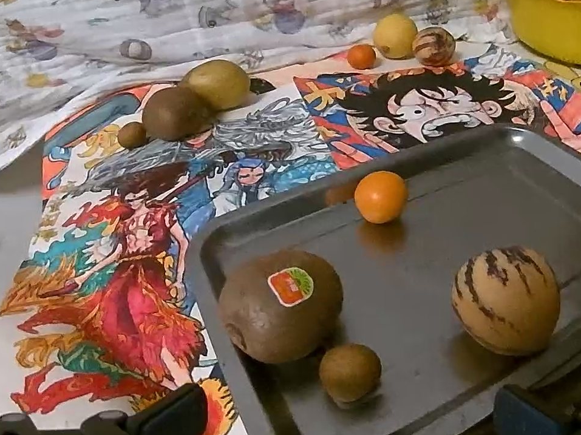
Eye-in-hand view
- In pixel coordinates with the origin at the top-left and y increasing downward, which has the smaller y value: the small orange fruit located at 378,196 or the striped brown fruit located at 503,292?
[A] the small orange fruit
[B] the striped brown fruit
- A
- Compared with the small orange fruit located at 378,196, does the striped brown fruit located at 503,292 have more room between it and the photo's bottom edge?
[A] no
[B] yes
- A
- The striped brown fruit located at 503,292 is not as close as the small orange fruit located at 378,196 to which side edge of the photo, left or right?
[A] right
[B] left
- B
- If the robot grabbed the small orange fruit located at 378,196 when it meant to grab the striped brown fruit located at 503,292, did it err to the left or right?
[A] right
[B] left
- B
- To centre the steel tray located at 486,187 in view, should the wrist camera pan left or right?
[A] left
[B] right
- B
